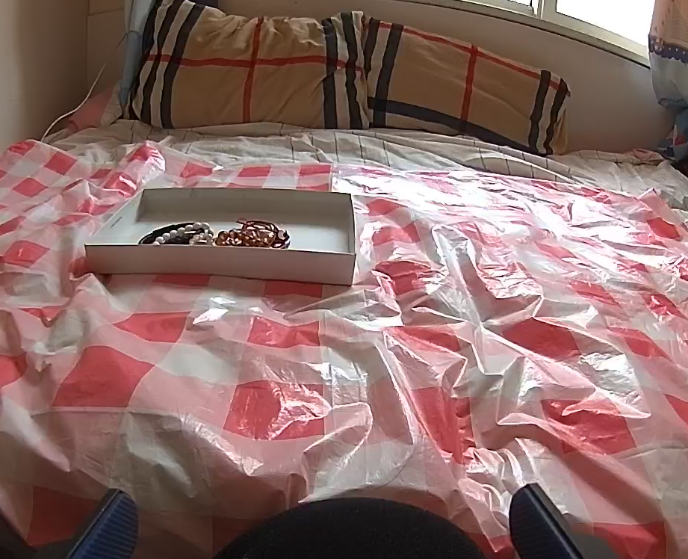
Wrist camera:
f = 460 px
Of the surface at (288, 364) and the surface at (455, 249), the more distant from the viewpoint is the surface at (455, 249).
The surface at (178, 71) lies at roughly 107.4cm from the camera.
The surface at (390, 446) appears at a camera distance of 23.7cm.
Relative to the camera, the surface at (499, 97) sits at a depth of 115.6cm.
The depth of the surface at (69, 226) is 51.4cm.
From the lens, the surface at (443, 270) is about 46.7cm away.
